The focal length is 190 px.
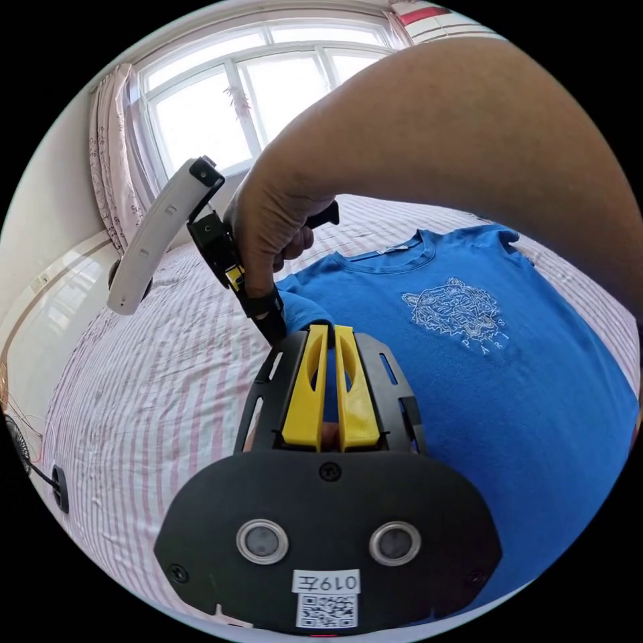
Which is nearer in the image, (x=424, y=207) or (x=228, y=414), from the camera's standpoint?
(x=228, y=414)

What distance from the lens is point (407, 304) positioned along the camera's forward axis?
11.36 inches

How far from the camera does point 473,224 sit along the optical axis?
1.689 ft

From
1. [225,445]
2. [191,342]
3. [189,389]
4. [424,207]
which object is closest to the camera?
[225,445]

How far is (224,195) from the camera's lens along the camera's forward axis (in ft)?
4.704

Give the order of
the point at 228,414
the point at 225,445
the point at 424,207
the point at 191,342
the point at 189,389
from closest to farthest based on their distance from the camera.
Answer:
the point at 225,445 < the point at 228,414 < the point at 189,389 < the point at 191,342 < the point at 424,207

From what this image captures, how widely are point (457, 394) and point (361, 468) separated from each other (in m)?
0.192

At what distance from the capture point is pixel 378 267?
1.275 feet

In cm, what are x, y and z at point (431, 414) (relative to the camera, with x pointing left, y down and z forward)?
(-11.4, 9.4, 16.8)

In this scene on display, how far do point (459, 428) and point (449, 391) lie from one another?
0.144ft

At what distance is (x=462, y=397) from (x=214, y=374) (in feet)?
1.186

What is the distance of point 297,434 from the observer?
0.063 metres

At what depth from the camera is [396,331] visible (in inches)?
10.06

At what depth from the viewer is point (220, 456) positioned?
0.185 metres

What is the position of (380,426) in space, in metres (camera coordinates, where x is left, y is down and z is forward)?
(-0.022, 0.039, 0.065)

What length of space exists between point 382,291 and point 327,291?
104 millimetres

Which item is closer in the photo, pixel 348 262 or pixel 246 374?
pixel 246 374

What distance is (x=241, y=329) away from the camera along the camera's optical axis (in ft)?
1.166

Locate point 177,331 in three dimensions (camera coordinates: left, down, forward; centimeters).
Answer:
(38.2, 1.6, 40.2)

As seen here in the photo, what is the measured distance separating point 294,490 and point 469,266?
476mm

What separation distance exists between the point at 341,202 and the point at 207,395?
1174 millimetres

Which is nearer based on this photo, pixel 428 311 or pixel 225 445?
pixel 225 445

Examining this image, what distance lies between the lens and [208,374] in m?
0.285
